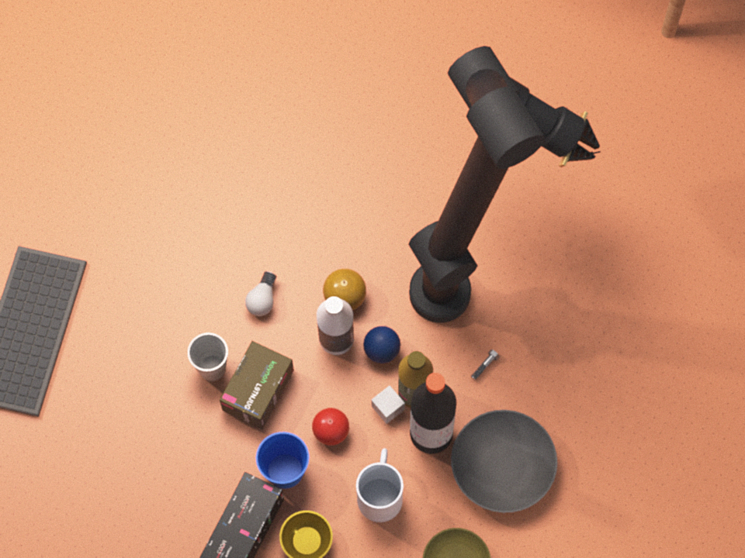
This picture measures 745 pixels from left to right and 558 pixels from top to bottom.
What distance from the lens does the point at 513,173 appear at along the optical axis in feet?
11.220

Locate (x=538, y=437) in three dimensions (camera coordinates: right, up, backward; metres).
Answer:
(0.289, -0.277, -3.216)

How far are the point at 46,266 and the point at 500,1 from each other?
100.3 cm

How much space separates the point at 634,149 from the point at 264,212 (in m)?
0.699

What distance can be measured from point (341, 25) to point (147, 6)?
376 mm

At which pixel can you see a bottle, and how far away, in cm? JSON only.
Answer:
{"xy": [413, 374], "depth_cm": 311.8}

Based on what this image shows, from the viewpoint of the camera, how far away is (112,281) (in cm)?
334.9

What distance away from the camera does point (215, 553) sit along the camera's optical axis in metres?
3.098

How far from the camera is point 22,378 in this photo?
3270 millimetres

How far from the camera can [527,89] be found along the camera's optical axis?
3029mm

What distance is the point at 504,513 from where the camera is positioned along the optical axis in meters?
3.192

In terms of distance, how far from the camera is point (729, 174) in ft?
11.207

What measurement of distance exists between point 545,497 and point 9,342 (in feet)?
3.246

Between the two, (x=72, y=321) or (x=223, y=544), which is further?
(x=72, y=321)

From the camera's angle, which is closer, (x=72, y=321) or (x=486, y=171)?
(x=486, y=171)

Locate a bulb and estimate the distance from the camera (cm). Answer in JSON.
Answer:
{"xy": [261, 295], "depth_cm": 328.4}

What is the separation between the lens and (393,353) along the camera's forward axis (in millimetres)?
3246

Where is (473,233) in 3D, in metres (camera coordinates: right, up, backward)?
(0.167, 0.075, -3.035)

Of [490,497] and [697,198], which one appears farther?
[697,198]
